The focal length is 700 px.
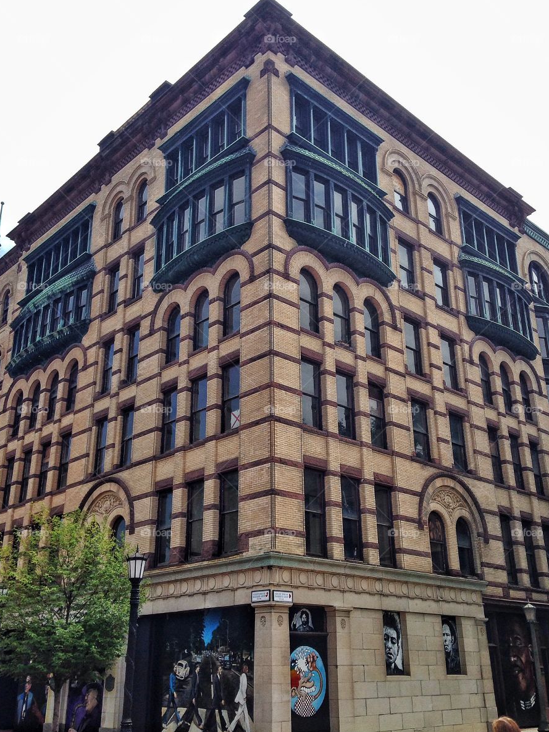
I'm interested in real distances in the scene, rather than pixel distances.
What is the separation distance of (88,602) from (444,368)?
680 inches

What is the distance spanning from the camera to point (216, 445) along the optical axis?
850 inches

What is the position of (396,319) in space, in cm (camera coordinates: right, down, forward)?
(456, -174, 2619)

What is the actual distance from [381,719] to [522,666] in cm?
906

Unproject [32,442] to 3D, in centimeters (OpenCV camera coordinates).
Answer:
(-1104, 351, 3177)

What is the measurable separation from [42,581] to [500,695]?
16.8m

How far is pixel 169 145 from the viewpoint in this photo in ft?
93.1

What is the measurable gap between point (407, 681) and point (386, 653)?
43.8 inches

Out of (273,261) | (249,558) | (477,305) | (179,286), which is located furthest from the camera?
(477,305)

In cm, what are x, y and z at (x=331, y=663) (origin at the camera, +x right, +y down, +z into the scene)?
(156, 811, 1898)

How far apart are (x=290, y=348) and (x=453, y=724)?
41.9 ft

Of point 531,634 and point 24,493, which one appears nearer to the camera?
point 531,634

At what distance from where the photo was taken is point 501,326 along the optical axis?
1213 inches

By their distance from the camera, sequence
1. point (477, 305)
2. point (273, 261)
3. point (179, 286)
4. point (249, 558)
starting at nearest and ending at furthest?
point (249, 558) < point (273, 261) < point (179, 286) < point (477, 305)

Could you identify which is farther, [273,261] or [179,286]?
[179,286]

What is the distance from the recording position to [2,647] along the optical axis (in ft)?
52.5

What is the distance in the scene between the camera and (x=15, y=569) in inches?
685

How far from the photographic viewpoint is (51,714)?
80.1 feet

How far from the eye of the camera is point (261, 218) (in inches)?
893

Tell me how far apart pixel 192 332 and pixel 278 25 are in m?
11.6

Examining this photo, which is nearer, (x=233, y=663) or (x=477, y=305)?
(x=233, y=663)

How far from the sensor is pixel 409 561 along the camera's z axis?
22679 millimetres

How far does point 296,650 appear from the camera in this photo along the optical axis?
18.4 m
